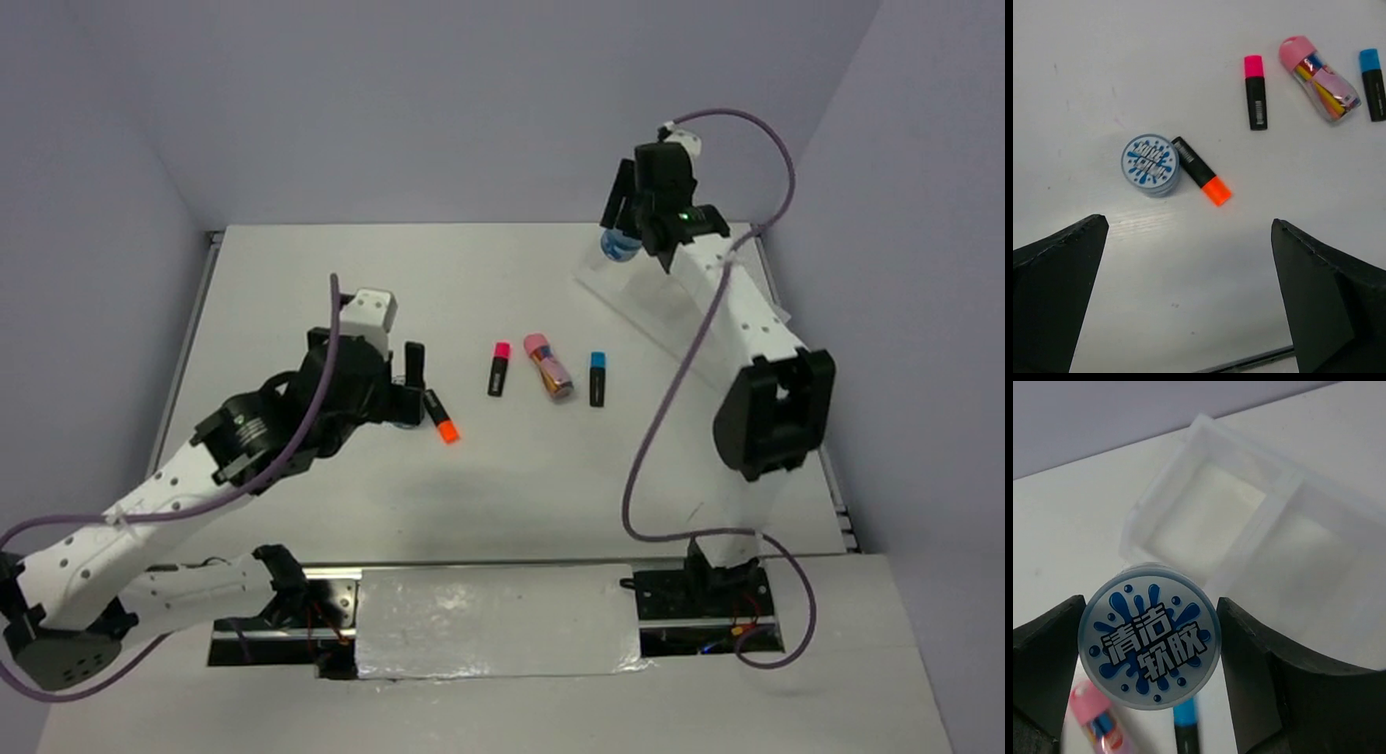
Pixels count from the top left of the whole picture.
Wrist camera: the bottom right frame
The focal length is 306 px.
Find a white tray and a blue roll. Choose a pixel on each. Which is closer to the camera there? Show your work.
White tray: pixel (1157, 482), depth ≈ 33.2 cm
Blue roll: pixel (1149, 647), depth ≈ 12.1 cm
Depths: 12.1 < 33.2
Closer to the camera: blue roll
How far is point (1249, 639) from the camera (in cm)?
9.2
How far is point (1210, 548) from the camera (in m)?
0.384
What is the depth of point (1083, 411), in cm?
34.8
